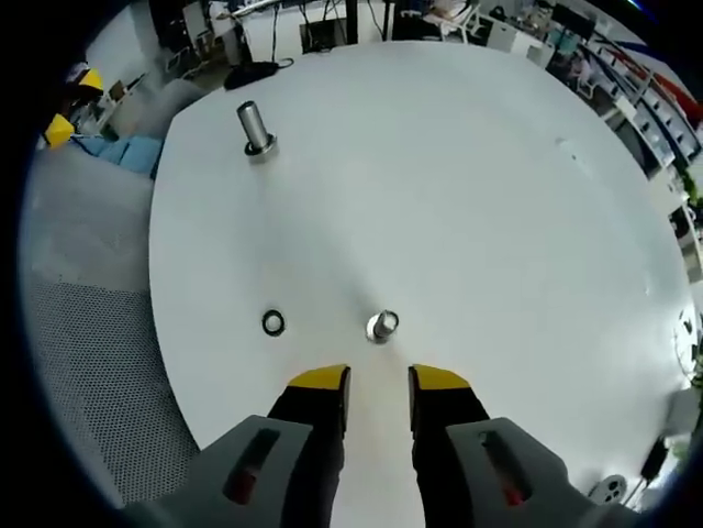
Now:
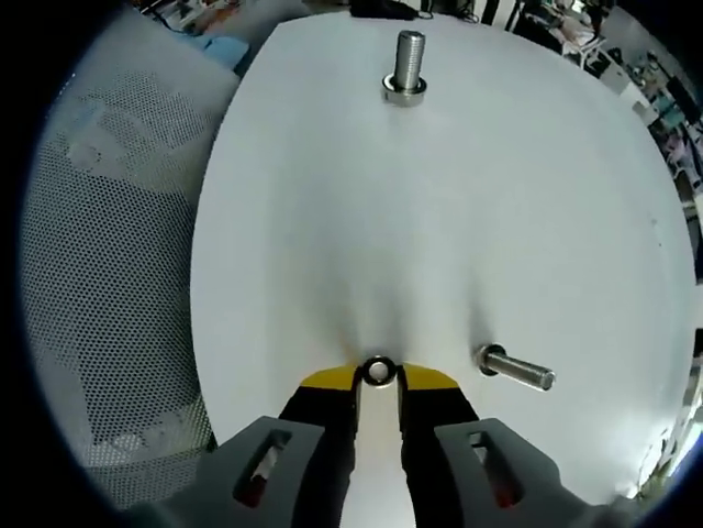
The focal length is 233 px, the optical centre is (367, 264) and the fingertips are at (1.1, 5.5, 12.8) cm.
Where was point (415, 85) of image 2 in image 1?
[266, 142]
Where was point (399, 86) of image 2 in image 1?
[255, 147]
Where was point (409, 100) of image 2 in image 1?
[266, 156]
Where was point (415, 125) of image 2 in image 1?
[275, 173]
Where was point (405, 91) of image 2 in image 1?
[263, 149]
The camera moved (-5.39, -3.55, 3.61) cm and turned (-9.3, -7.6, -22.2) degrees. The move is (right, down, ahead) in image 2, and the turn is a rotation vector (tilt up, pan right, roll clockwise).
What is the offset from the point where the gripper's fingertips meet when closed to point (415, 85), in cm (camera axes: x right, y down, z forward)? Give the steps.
Same point in image 1: (266, 142)
Lens distortion: too large to triangulate
Depth ≈ 13.8 cm
Right of the camera ≈ 3.7 cm
Down from the camera ≈ -13.8 cm
From the fingertips = (right, down, depth) − fingertips = (3.7, -13.8, 13.8) − (1.1, 5.5, 12.8) = (2.6, -19.3, 1.0) cm
If I closed now, would that point be between the fingertips? no
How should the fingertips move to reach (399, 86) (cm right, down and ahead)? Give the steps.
Same point in image 1: (255, 147)
Lens distortion: too large to triangulate
Depth ≈ 14.0 cm
Right of the camera ≈ 2.4 cm
Down from the camera ≈ -13.7 cm
From the fingertips = (right, down, depth) − fingertips = (2.4, -13.7, 14.0) − (1.1, 5.5, 12.8) = (1.3, -19.2, 1.2) cm
If I closed now, would that point be between the fingertips? no
